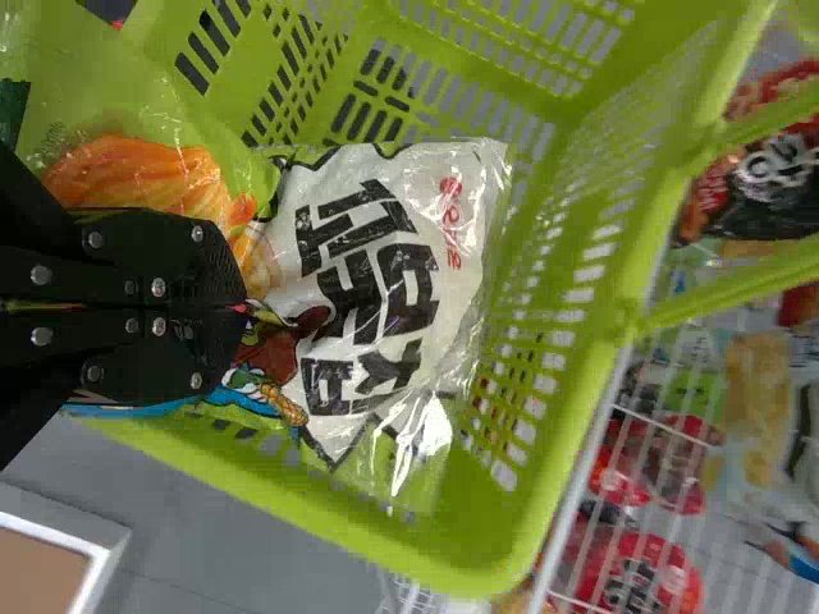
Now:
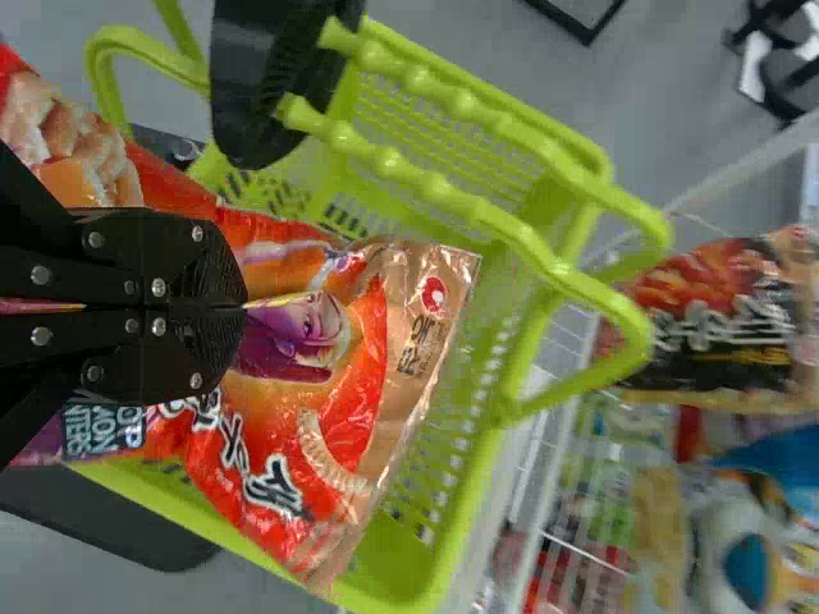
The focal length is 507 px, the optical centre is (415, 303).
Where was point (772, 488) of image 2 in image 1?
out of view
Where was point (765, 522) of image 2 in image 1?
out of view
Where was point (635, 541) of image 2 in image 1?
[723, 412]
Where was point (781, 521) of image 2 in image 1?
out of view
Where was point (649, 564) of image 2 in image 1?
[741, 438]
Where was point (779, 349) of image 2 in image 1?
out of view
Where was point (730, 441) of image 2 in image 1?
out of view
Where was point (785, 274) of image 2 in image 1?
out of view
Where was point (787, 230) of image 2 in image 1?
out of view
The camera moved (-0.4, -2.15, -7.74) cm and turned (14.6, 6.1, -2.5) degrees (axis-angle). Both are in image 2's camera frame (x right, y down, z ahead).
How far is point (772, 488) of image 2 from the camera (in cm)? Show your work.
Match in image 1: out of view, so can't triangulate
Depth by eye: about 42.3 cm
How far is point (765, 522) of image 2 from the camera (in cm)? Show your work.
Match in image 1: out of view, so can't triangulate
Depth by eye: about 41.2 cm
